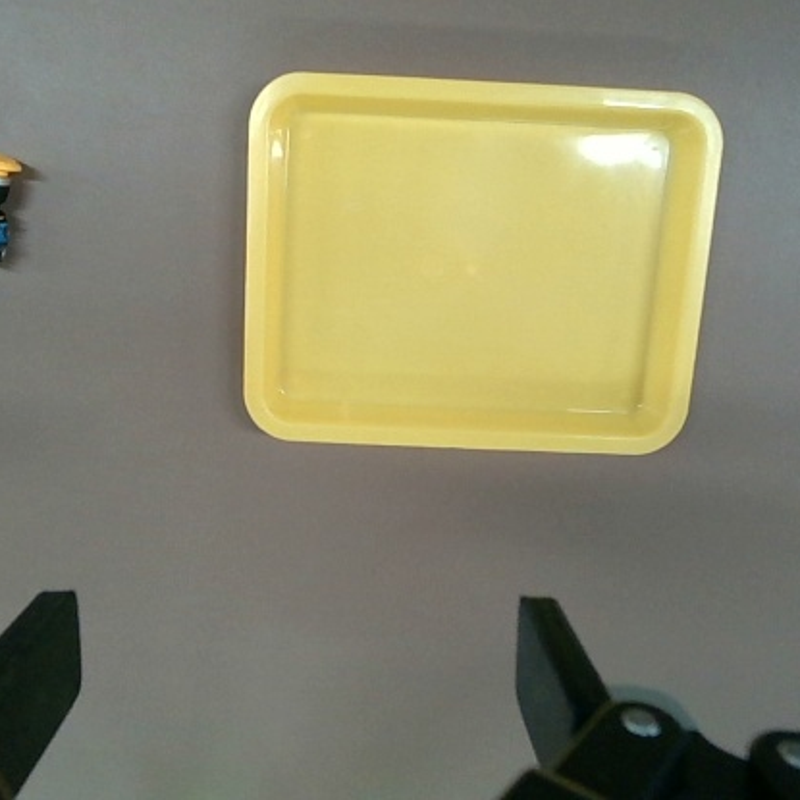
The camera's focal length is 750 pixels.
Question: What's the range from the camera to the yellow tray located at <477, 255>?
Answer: Approximately 56.3 cm.

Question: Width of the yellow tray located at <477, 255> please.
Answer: Approximately 33.1 cm.

